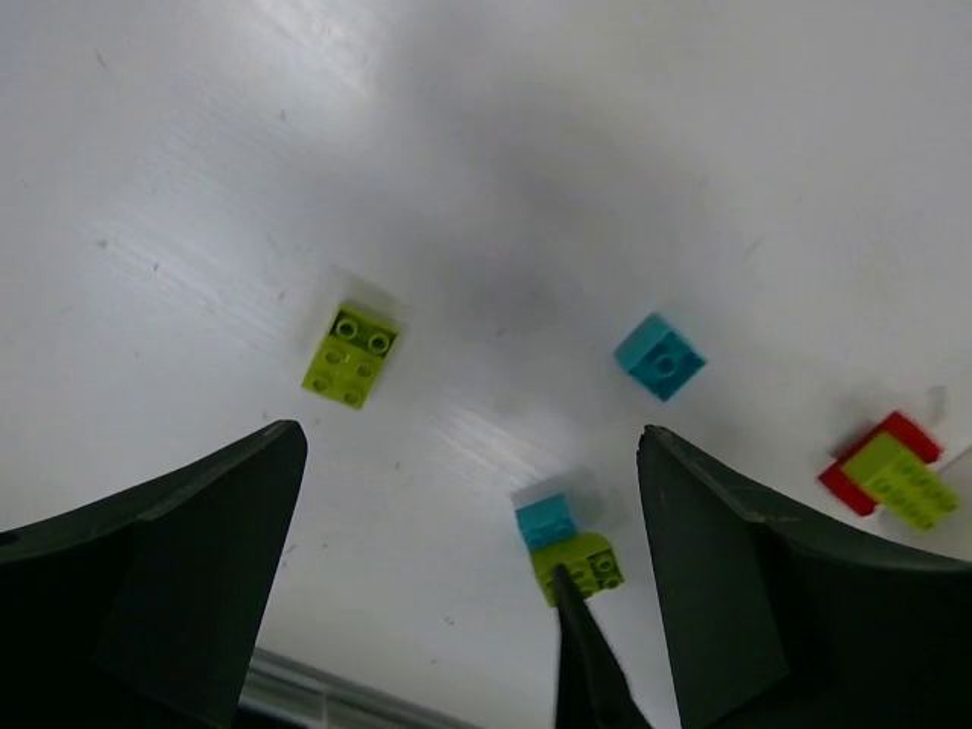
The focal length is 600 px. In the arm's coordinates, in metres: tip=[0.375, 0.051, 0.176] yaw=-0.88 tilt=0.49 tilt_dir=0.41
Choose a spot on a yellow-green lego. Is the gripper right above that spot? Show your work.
Yellow-green lego: pixel (359, 340)
Going straight down, the gripper lands at: (428, 275)
Offset right in the picture ~ -0.034 m
Offset up in the picture ~ -0.026 m
Picture right, in the arm's axes = (cos(yaw), sin(yaw)) = (cos(-0.88), sin(-0.88)) = (0.637, -0.771)
Picture up, in the arm's axes = (-sin(yaw), cos(yaw)) = (0.771, 0.637)
Move = offset right * picture right + offset up * picture up = -0.034 * (0.637, -0.771) + (-0.026) * (0.771, 0.637) = (-0.042, 0.010) m
Goal = tip + move = (0.375, 0.051) + (-0.042, 0.010) = (0.333, 0.061) m
Distance to move = sqrt((-0.042)**2 + 0.010**2) = 0.043 m
Lined up (within 0.02 m)? 0.043 >= 0.02, so no
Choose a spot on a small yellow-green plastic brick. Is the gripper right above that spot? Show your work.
Small yellow-green plastic brick: pixel (588, 558)
Going straight down, the gripper lands at: (428, 275)
Offset right in the picture ~ 0.084 m
Offset up in the picture ~ -0.159 m
Picture right, in the arm's axes = (cos(yaw), sin(yaw)) = (cos(-0.88), sin(-0.88)) = (0.637, -0.771)
Picture up, in the arm's axes = (-sin(yaw), cos(yaw)) = (0.771, 0.637)
Move = offset right * picture right + offset up * picture up = 0.084 * (0.637, -0.771) + (-0.159) * (0.771, 0.637) = (-0.069, -0.166) m
Goal = tip + move = (0.375, 0.051) + (-0.069, -0.166) = (0.306, -0.115) m
Distance to move = sqrt((-0.069)**2 + (-0.166)**2) = 0.180 m
Lined up (within 0.02 m)? 0.180 >= 0.02, so no
